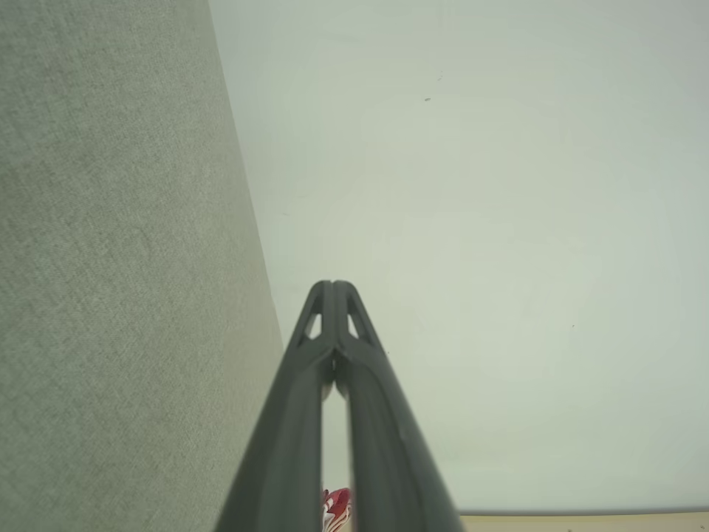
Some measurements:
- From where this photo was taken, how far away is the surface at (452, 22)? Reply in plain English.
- Seen from the camera, the surface at (452, 22) lies at a depth of 48.8 cm.
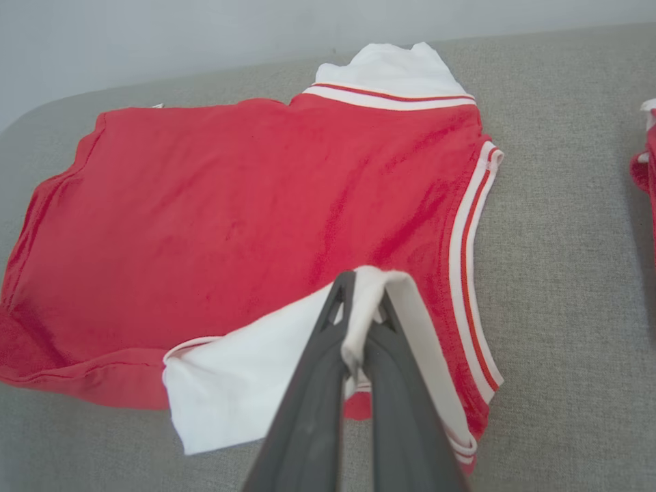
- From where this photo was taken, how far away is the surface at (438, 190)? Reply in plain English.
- Seen from the camera, the surface at (438, 190) lies at a depth of 23.2 cm.
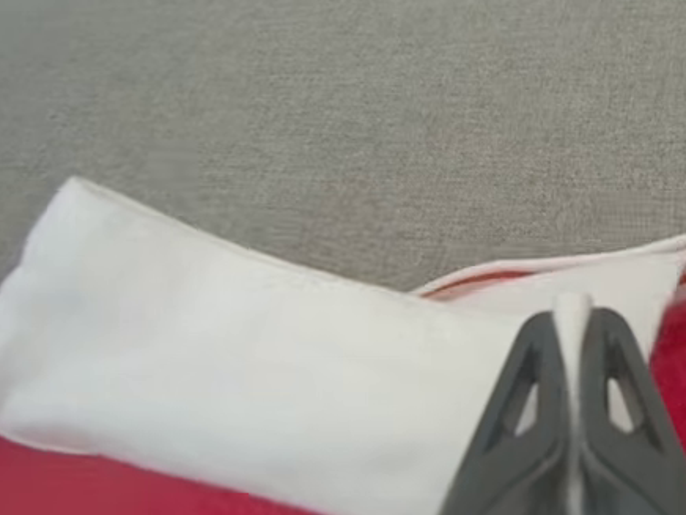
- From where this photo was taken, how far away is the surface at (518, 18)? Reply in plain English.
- Seen from the camera, the surface at (518, 18) lies at a depth of 28.0 cm.
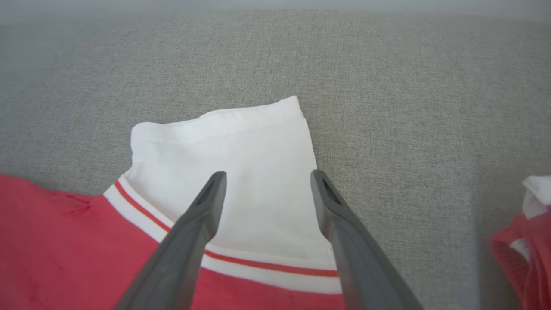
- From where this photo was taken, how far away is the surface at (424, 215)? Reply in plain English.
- Seen from the camera, the surface at (424, 215) lies at a depth of 13.2 cm.
